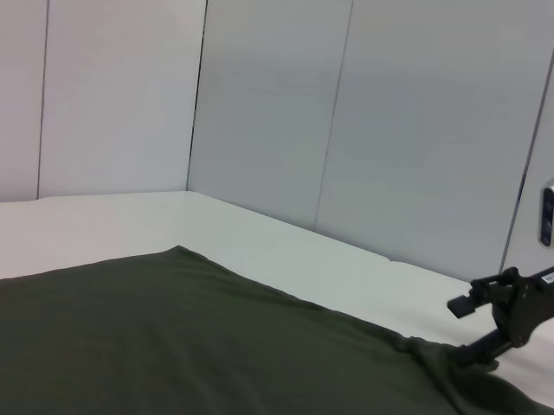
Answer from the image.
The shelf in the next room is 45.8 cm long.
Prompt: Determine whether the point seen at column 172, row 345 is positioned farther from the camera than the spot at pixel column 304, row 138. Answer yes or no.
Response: No.

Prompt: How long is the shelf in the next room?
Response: 45.8 cm

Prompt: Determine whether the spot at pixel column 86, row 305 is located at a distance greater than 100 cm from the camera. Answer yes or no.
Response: No.

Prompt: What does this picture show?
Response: A dark green cloth lies on a white surface in front of tall pale panels, with a black gripper-like device at the right edge.

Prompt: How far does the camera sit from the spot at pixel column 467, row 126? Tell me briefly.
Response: Roughly 94.4 cm.

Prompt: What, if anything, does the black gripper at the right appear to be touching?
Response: It appears to be touching the edge of the dark green cloth.

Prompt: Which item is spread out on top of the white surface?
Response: A dark green cloth

